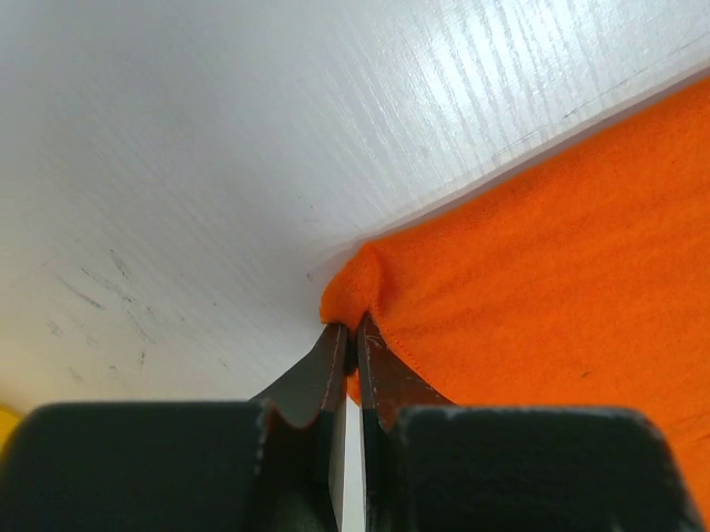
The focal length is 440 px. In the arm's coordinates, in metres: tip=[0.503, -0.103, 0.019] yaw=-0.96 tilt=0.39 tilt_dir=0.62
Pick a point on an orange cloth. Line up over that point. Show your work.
Orange cloth: pixel (558, 290)
Going straight down, the gripper lands at: (353, 322)
Offset right in the image ~ 0.066 m
Offset up in the image ~ 0.015 m
Image right, in the arm's axes = (cos(yaw), sin(yaw)) = (cos(-0.96), sin(-0.96)) = (0.574, -0.819)
Image up, in the arm's axes = (-sin(yaw), cos(yaw)) = (0.819, 0.574)
Move = offset right * image right + offset up * image up = 0.066 * (0.574, -0.819) + 0.015 * (0.819, 0.574) = (0.050, -0.045) m
Target = tip + move = (0.503, -0.103) + (0.050, -0.045) = (0.553, -0.148) m
Length of the move = sqrt(0.050**2 + (-0.045)**2) = 0.067 m
Lined up before moving (within 0.02 m)? 0.067 >= 0.02, so no
